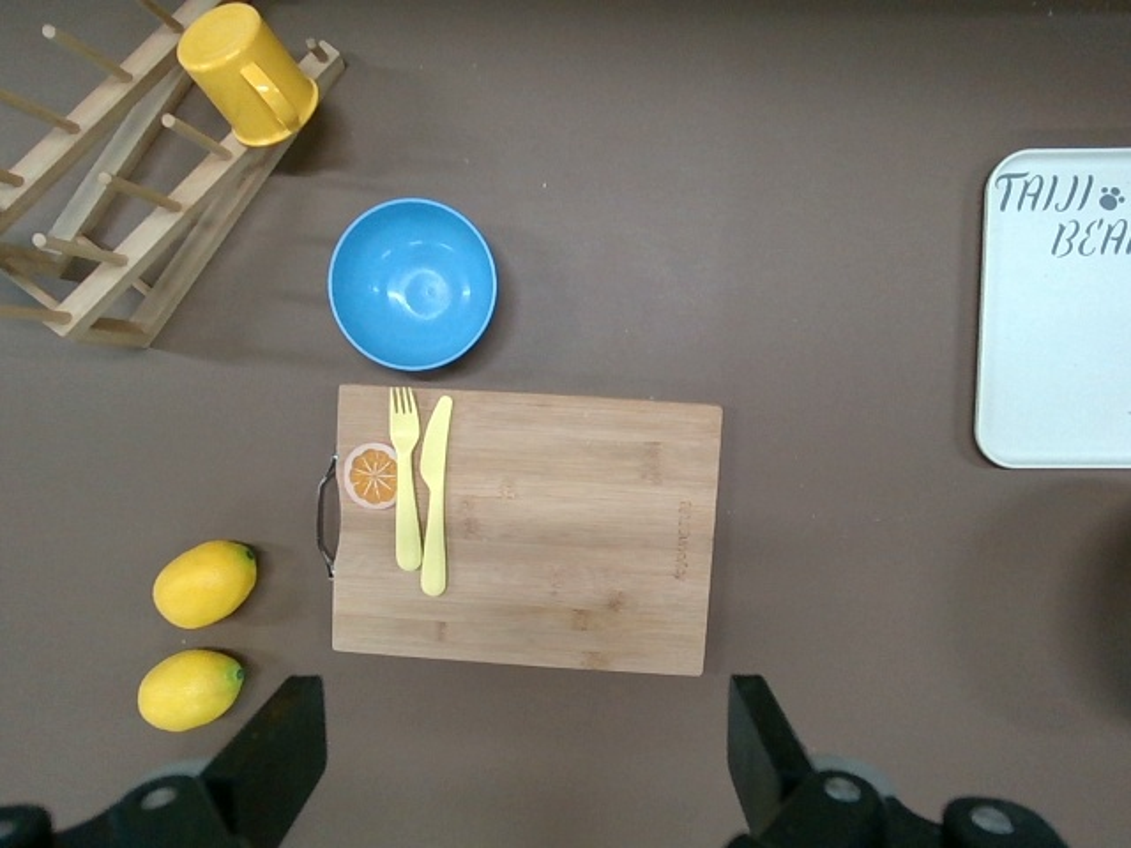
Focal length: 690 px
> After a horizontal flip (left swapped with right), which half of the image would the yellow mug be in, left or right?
Right
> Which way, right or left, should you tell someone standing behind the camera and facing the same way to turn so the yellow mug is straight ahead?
Left
